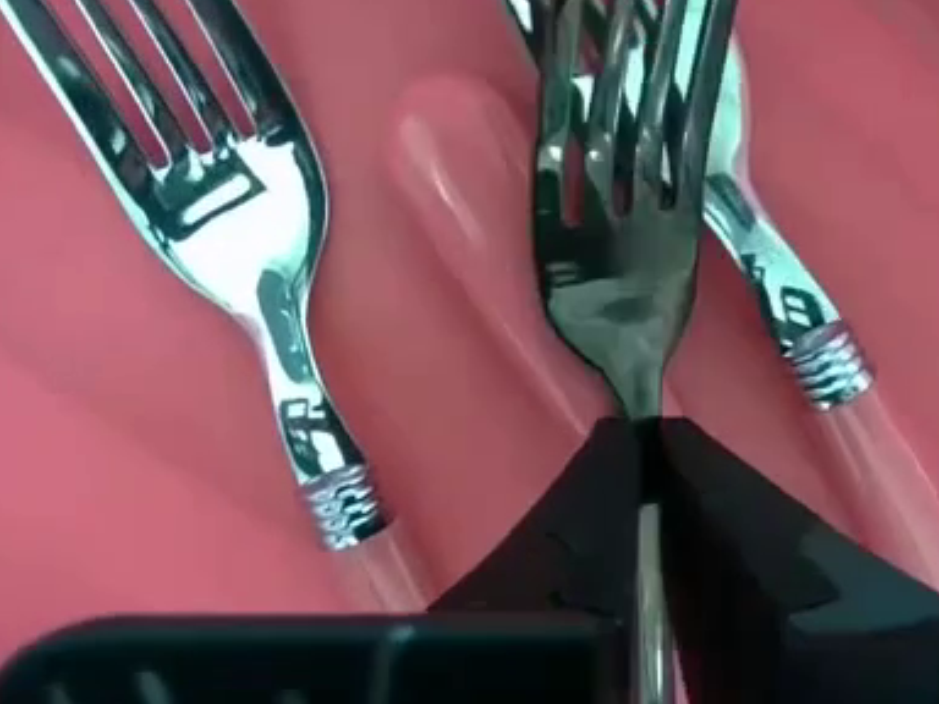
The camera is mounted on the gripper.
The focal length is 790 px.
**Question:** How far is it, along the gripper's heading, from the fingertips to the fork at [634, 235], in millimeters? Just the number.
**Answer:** 6

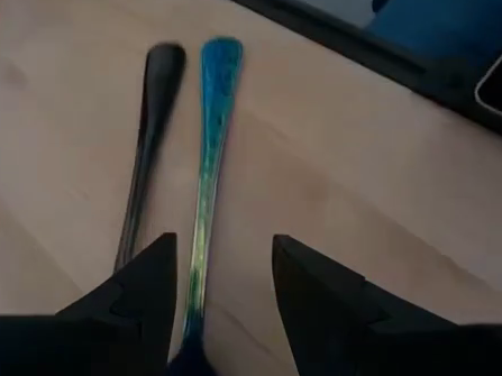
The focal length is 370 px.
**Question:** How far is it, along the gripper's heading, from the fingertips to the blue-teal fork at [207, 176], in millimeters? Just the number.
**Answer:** 38

